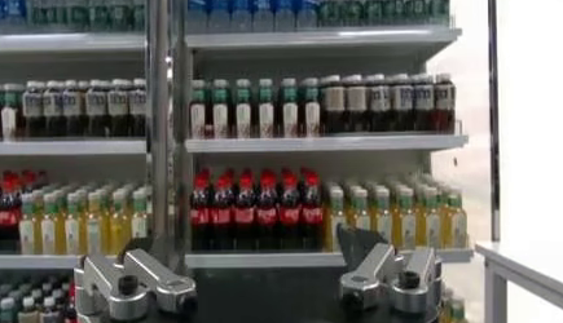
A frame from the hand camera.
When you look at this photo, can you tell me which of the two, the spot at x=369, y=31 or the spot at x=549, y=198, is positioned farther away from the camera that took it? The spot at x=549, y=198
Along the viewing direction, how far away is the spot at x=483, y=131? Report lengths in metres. Around 1.79 metres
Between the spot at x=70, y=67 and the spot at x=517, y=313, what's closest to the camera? The spot at x=70, y=67
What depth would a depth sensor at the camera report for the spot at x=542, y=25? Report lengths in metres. Around 1.91 metres
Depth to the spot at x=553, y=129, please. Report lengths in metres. Around 1.94 metres
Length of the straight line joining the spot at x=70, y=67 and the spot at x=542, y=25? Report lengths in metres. Around 1.97 metres
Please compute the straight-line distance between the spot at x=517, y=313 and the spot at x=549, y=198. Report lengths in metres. Around 0.52 metres
